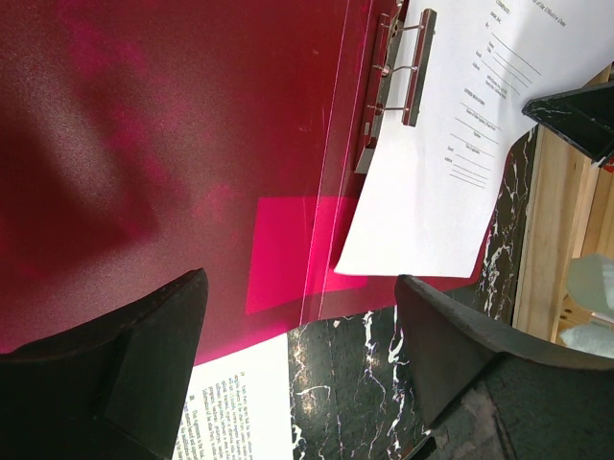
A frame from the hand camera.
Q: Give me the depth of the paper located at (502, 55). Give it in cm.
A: Relative to the camera, the paper located at (502, 55) sits at a depth of 32.4cm.
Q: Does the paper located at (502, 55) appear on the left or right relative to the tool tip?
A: In the photo, the paper located at (502, 55) is found to the right of the gripper.
